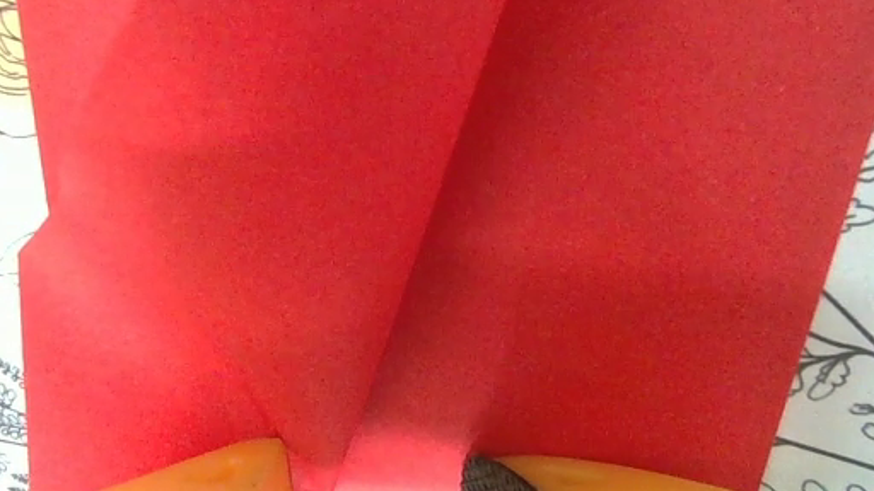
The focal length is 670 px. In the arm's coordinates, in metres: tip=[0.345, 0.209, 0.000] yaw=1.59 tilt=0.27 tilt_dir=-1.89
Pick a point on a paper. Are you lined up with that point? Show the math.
Paper: at (357, 109)
Spot straight below the gripper: (402, 464)
Error right in the image ≈ -0.004 m
Error up in the image ≈ 0.050 m
Image right, in the arm's axes = (cos(yaw), sin(yaw)) = (cos(1.59), sin(1.59)) = (-0.019, 1.000)
Image up, in the arm's axes = (-sin(yaw), cos(yaw)) = (-1.000, -0.019)
Move = error right × image right + error up × image up = -0.004 × (-0.019, 1.000) + 0.050 × (-1.000, -0.019) = (-0.050, -0.005) m
New position = tip + move = (0.345, 0.209) + (-0.050, -0.005) = (0.295, 0.204) m
Length of the move = √((-0.050)² + (-0.005)²) = 0.050 m
Lined up (within 0.02 m)? 0.050 ≥ 0.02, so no
